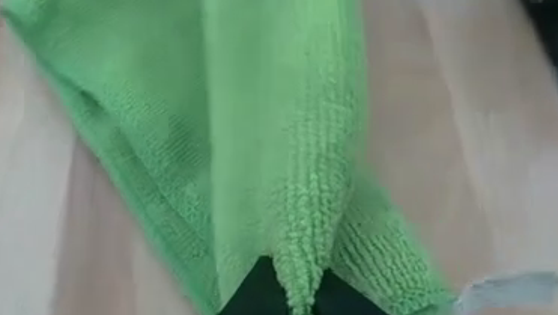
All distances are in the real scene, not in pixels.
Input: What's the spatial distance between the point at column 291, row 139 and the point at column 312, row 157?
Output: 0.3 in.
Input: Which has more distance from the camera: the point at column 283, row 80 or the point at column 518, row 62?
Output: The point at column 518, row 62.
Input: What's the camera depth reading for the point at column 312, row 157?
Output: 4.4 in.
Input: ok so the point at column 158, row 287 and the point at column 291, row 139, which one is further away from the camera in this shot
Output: The point at column 158, row 287.
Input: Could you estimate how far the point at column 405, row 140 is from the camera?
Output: 7.1 in.
